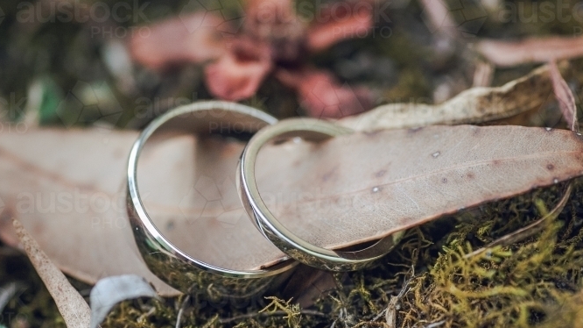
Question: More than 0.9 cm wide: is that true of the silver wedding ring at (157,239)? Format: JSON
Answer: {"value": true}

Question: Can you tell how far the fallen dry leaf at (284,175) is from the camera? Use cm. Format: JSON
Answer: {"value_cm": 10.9}

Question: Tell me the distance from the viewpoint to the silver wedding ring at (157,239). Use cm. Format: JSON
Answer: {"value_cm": 10.0}

